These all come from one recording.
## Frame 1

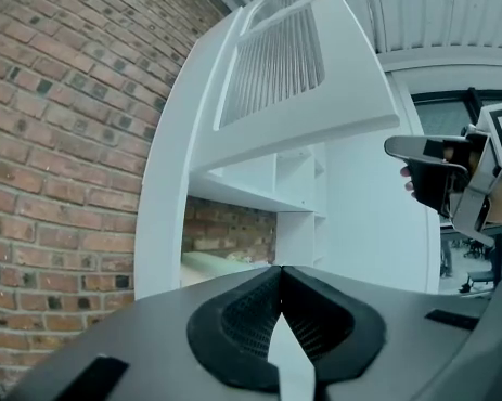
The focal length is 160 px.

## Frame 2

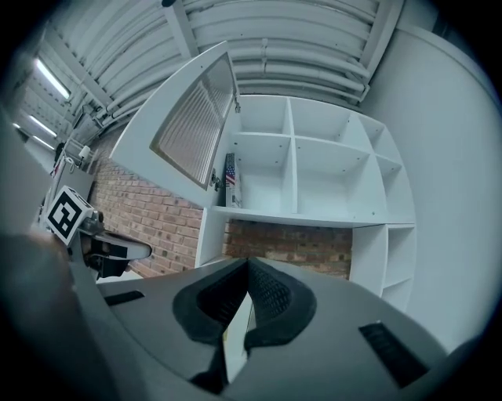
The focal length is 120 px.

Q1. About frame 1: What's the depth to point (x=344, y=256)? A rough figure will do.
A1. Depth: 111 cm.

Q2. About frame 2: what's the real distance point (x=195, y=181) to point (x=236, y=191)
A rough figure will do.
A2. ~21 cm

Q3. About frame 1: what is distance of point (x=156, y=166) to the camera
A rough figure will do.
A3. I'd say 38 cm.

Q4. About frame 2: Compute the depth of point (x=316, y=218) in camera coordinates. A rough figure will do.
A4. It's 34 cm away.

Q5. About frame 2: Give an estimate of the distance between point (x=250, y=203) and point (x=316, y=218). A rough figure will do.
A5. It comes to 34 cm.

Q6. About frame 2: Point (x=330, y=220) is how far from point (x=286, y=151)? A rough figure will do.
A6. Straight line: 34 cm.

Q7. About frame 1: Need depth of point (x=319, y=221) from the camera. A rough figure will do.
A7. I'd say 103 cm.

